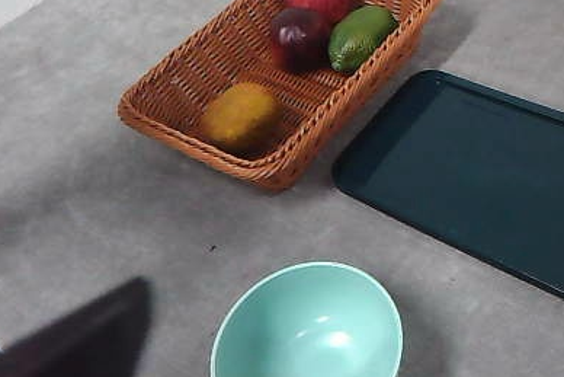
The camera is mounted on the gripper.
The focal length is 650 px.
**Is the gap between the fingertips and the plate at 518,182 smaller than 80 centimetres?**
Yep.

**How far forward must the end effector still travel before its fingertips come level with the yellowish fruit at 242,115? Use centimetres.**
41.6 centimetres.

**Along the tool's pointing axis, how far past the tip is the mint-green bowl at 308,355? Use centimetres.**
26.5 centimetres.

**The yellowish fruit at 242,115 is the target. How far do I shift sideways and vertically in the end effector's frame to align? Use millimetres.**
Left: 113 millimetres, down: 110 millimetres.

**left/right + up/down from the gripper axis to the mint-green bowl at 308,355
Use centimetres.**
Left: 4.7 centimetres, down: 23.2 centimetres.

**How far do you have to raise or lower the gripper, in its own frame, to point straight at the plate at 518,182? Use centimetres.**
Down: 15.3 centimetres.

